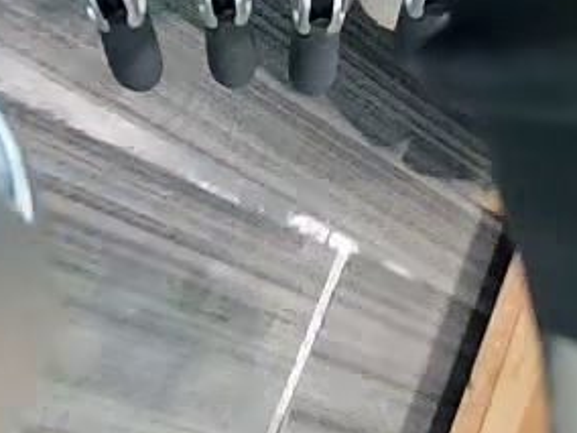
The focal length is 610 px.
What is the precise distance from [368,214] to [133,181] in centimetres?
26.2

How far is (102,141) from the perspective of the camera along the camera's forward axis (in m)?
0.52

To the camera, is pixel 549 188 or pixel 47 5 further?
pixel 47 5

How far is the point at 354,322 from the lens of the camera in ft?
2.24

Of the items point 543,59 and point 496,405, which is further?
point 496,405

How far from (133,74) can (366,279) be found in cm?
52.6

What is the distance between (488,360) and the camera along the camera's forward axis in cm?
66.8

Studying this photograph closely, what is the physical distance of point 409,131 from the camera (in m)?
0.68

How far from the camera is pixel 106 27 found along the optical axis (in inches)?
6.48

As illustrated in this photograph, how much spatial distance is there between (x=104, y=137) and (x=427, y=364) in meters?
0.46

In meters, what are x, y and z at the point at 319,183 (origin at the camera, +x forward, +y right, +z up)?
(0.641, 0.032, 0.035)

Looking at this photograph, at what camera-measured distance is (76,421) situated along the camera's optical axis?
547 millimetres

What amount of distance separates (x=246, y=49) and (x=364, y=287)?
520 millimetres

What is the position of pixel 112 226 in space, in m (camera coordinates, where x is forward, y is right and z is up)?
(0.537, -0.156, -0.008)

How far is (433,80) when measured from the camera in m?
0.06

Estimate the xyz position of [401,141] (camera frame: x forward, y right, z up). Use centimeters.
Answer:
(67.7, 12.3, 8.3)

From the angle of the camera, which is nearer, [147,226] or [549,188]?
[549,188]

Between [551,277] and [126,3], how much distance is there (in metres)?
0.13

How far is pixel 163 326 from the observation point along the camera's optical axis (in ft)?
1.89

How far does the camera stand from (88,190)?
52.1 cm
